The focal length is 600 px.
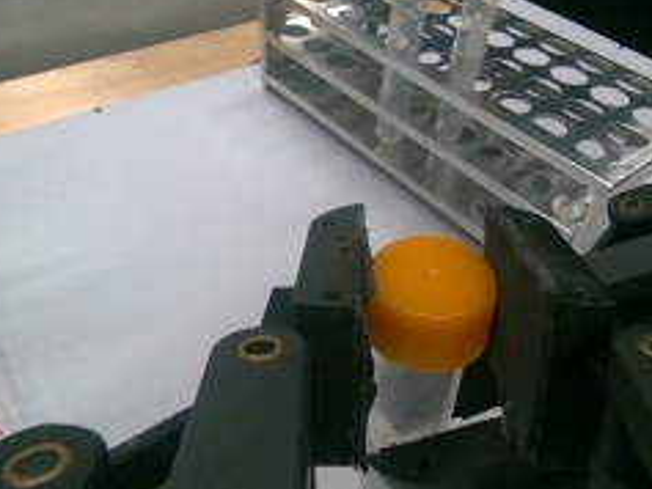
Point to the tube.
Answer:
(414,372)

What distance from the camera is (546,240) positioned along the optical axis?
8.9cm

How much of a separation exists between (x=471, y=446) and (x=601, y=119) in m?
0.204

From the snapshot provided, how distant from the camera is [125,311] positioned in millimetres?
264

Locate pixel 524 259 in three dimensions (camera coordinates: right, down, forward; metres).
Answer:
(0.028, 0.002, 0.084)

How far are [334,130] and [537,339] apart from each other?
297 millimetres

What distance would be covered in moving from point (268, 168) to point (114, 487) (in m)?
0.288

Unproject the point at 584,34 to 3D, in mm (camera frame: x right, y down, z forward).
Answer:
(224, -183, 504)

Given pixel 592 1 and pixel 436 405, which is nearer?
pixel 436 405

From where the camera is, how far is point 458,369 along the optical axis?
0.097 meters

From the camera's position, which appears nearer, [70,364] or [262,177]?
[70,364]

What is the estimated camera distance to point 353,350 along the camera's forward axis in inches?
2.97

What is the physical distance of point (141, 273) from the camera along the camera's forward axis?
0.919 feet

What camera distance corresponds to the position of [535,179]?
264 mm

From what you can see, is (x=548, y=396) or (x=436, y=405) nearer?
(x=548, y=396)

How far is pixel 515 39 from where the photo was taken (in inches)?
12.27

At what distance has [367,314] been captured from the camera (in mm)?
93

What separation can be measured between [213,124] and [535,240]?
309 mm

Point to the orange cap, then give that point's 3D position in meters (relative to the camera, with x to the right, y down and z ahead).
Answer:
(433, 298), at (0.016, 0.008, 0.090)
